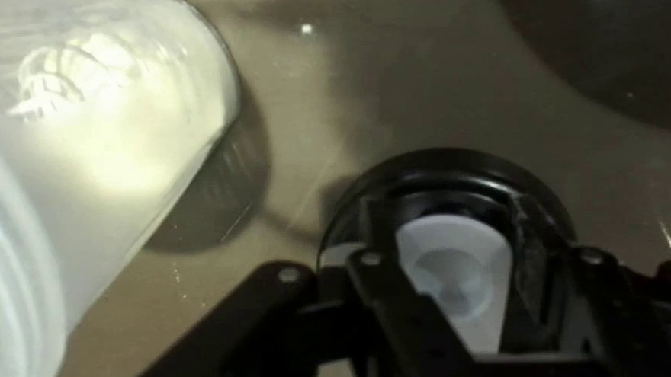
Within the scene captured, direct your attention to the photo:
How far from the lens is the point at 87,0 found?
16.0cm

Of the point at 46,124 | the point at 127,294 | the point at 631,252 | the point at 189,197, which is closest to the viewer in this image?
the point at 46,124

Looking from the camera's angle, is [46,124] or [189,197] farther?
[189,197]

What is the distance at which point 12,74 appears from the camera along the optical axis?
11.4 centimetres

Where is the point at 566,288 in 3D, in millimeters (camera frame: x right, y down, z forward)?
(49, 21, 118)

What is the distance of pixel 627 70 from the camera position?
7.06 inches

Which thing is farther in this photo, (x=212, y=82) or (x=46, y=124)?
(x=212, y=82)

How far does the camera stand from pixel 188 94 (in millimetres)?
169

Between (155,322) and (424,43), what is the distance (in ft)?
0.593

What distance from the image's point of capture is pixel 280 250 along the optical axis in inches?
9.31

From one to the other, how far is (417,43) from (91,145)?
0.111 meters

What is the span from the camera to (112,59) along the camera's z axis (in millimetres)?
147

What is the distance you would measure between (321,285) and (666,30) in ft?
0.447

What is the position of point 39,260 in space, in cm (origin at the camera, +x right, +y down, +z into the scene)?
(-5.0, 1.2, 9.7)

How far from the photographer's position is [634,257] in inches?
8.13

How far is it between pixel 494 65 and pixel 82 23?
12.6 cm

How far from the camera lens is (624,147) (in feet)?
0.624

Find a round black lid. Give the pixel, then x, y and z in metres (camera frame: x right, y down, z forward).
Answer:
[447,163], at (0.035, -0.008, 0.171)
